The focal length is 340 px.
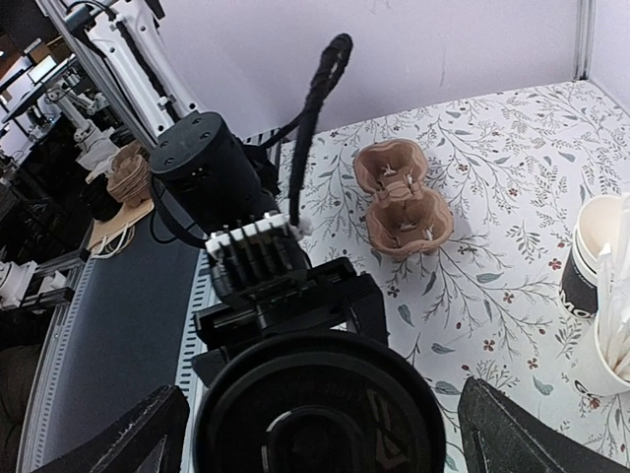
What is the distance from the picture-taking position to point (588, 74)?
52.7cm

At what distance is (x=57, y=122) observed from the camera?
9.191ft

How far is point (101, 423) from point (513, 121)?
0.86 metres

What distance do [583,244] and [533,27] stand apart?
1.843 feet

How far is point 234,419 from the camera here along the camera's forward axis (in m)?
0.10

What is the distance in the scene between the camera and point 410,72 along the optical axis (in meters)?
0.61

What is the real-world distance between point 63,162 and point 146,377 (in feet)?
12.34

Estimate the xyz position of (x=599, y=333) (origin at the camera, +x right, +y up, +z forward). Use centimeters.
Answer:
(21.1, -7.4, 18.0)

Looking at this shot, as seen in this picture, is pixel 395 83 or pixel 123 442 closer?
pixel 123 442

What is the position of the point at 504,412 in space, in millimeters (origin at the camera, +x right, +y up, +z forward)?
(50, -47, 70)

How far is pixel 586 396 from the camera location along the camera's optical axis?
0.782 ft

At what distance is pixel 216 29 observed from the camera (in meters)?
0.53

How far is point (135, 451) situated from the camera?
0.216ft

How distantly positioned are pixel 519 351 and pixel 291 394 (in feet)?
1.01

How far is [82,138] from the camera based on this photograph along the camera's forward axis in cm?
105.1

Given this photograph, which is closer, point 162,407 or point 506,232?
point 162,407

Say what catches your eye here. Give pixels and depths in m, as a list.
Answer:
- round black lid (316, 415): 0.097 m
- brown pulp cup carrier (399, 198): 0.429 m

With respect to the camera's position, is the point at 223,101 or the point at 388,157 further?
the point at 223,101
